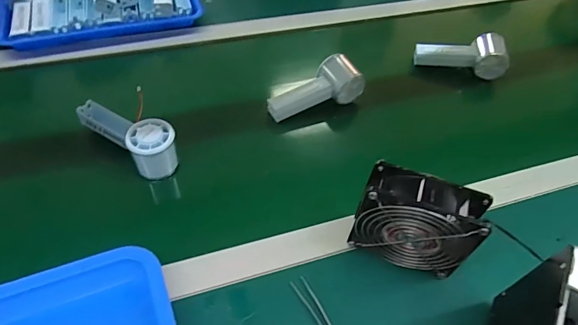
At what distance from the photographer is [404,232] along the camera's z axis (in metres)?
0.42

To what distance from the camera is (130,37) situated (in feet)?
2.39

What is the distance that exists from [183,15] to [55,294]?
0.51m

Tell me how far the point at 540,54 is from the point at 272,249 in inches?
43.45

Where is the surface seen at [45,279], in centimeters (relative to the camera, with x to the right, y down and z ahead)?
(-23.6, 11.4, 39.5)

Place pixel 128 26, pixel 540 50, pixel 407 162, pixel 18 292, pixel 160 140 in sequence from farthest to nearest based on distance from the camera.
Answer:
pixel 540 50, pixel 407 162, pixel 128 26, pixel 160 140, pixel 18 292

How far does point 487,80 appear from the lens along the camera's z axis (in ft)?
2.35

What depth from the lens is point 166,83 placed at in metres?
0.85

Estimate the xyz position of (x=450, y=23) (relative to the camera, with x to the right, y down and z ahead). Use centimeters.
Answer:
(50.4, -43.2, 127.1)

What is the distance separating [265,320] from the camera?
422 millimetres

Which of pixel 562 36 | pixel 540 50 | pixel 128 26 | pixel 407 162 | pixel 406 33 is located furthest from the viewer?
pixel 562 36

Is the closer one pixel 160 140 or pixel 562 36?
pixel 160 140

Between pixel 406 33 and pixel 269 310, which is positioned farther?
pixel 406 33

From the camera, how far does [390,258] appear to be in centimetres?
45.8

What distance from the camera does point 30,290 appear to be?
0.39m

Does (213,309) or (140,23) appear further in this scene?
(140,23)

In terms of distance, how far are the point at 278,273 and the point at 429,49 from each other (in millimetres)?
482

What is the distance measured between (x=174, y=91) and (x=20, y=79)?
290 millimetres

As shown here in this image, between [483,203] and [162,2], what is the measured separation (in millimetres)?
592

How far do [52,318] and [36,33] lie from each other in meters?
0.48

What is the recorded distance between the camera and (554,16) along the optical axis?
1.80 m

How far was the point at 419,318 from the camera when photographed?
1.474 ft

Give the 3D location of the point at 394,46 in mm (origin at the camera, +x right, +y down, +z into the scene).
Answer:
(351, -389, 1359)
